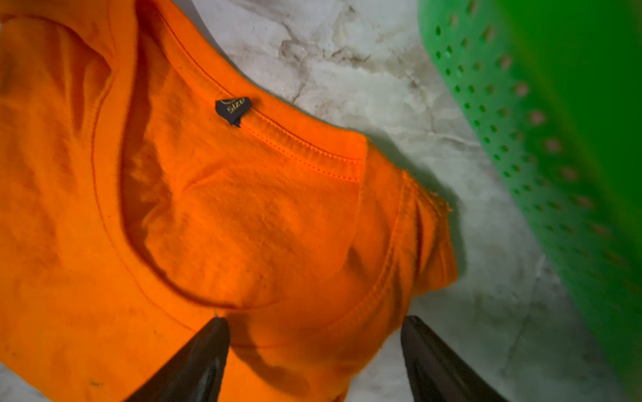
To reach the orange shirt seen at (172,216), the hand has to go left.
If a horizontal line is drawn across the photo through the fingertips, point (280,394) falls below it.
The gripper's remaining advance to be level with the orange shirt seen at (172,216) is 4cm.
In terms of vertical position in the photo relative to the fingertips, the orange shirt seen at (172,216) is further up.
